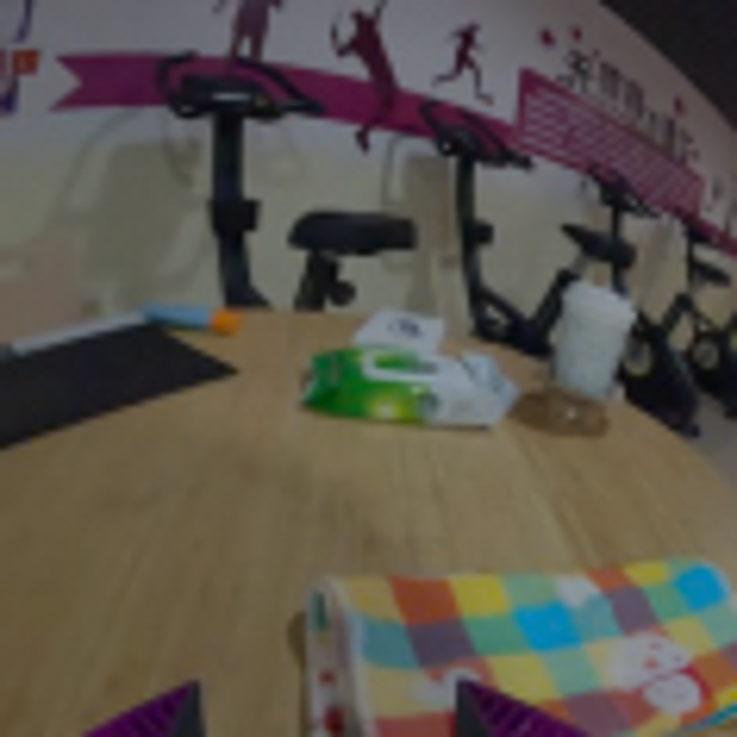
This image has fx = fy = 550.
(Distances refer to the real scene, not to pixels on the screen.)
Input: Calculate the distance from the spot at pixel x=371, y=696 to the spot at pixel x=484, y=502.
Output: 9.2 in
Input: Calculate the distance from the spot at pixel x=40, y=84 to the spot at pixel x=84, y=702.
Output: 79.1 in
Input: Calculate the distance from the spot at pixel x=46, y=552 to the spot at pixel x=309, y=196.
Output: 84.0 in
